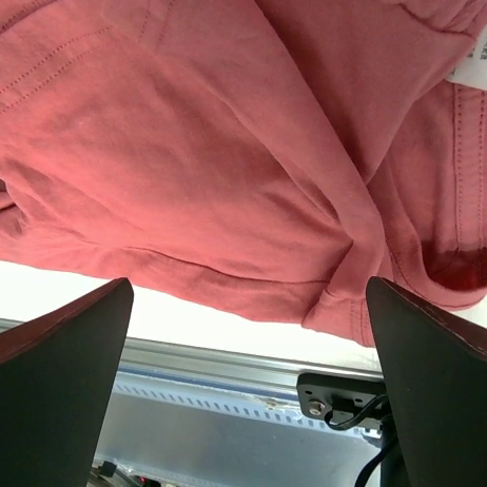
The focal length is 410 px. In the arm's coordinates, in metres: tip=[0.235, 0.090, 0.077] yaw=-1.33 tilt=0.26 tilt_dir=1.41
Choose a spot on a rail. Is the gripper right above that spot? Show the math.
Rail: pixel (218, 366)
Where the gripper would land: (277, 188)
Error right in the image ≈ -0.047 m
Error up in the image ≈ -0.225 m
Image right, in the arm's axes = (cos(yaw), sin(yaw)) = (cos(-1.33), sin(-1.33)) = (0.238, -0.971)
Image up, in the arm's axes = (-sin(yaw), cos(yaw)) = (0.971, 0.238)
Move = error right * image right + error up * image up = -0.047 * (0.238, -0.971) + (-0.225) * (0.971, 0.238) = (-0.230, -0.008) m
New position = tip + move = (0.235, 0.090) + (-0.230, -0.008) = (0.005, 0.082) m
Length of the move = sqrt((-0.230)^2 + (-0.008)^2) = 0.230 m
Lined up (within 0.02 m)? 0.230 >= 0.02, so no
